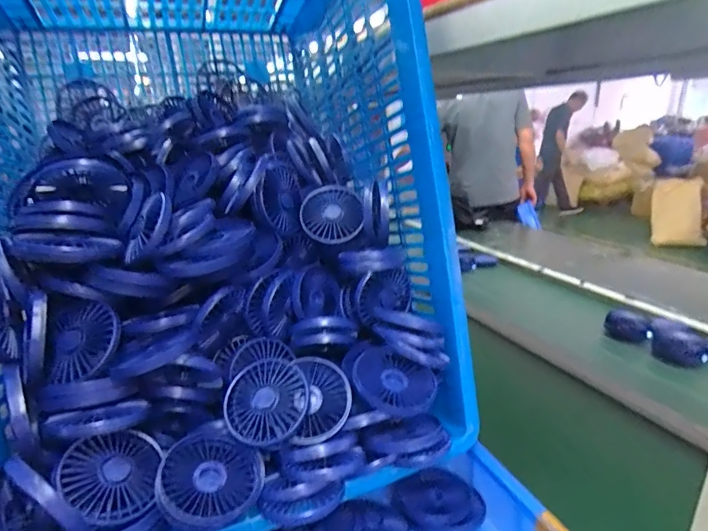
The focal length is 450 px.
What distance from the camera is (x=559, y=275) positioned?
4.531ft

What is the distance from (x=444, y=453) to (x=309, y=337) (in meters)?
0.20

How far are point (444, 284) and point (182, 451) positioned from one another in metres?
0.33

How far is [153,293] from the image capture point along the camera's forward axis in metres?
0.46

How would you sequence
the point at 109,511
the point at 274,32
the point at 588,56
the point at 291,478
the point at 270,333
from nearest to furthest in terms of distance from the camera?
the point at 109,511
the point at 291,478
the point at 270,333
the point at 274,32
the point at 588,56

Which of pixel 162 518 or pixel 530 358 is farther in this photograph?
pixel 530 358

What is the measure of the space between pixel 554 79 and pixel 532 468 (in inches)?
42.64

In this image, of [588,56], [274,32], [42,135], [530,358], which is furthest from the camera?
[588,56]

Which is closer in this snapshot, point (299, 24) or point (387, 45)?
point (387, 45)

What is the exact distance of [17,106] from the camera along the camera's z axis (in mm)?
665

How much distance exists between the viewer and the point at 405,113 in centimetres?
52.4

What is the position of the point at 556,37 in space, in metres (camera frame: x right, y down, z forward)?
(0.582, -0.655, 1.284)

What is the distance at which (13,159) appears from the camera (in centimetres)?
57.7

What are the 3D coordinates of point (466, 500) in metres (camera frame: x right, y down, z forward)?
(0.131, 0.274, 0.521)

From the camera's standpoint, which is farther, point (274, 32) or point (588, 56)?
point (588, 56)

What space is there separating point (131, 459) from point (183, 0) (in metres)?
0.64

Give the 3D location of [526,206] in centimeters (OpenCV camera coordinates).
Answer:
(90.3, -31.1, 234.1)

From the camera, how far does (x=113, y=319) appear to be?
43.4 centimetres

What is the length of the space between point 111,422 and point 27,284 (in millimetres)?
167

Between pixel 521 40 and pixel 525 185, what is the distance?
3.864 ft

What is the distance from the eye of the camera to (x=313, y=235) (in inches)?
22.87

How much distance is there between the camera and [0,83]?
0.63m

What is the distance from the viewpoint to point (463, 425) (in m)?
0.53
